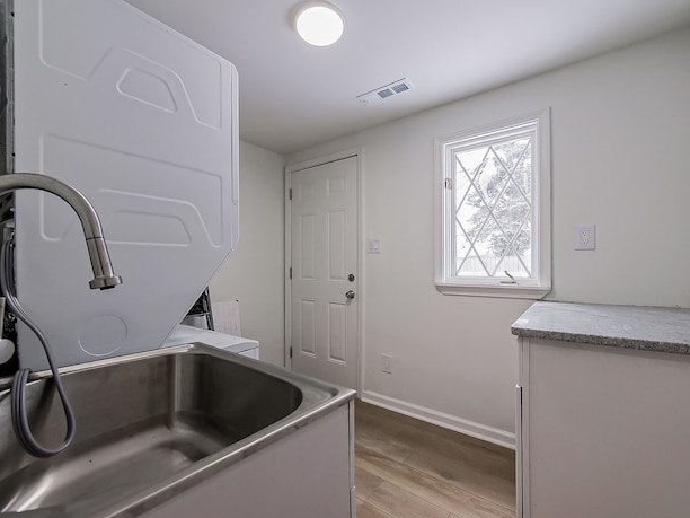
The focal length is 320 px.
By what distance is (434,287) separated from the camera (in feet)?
7.34

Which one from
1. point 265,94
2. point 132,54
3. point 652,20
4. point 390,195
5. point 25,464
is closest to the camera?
point 25,464

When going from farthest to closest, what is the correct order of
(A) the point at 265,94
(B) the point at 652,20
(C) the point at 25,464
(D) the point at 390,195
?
(D) the point at 390,195 → (A) the point at 265,94 → (B) the point at 652,20 → (C) the point at 25,464

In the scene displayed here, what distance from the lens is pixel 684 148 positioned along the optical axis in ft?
4.89

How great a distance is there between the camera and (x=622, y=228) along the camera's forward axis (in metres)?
1.62

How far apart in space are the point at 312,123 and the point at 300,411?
2341 mm

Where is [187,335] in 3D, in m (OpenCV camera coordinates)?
(-0.67, 0.33, 1.35)

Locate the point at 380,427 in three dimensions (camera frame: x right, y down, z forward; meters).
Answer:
(0.25, 1.16, 2.18)

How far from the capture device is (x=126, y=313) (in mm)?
908

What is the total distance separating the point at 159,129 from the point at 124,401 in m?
0.77

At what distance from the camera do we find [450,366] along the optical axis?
216 cm

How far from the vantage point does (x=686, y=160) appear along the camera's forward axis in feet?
4.88

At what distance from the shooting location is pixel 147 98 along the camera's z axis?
2.97 ft

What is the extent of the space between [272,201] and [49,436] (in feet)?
8.27

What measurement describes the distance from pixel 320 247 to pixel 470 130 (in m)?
1.52

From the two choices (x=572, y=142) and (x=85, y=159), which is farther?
(x=572, y=142)

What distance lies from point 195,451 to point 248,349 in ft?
1.71

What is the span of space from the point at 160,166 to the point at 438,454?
6.58 feet

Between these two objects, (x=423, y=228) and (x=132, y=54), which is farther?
(x=423, y=228)

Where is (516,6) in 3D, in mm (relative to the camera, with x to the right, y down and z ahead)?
(741, -1087, 1363)

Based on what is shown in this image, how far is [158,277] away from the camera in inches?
37.3

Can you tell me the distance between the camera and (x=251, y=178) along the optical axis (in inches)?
113

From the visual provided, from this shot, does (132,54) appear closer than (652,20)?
Yes
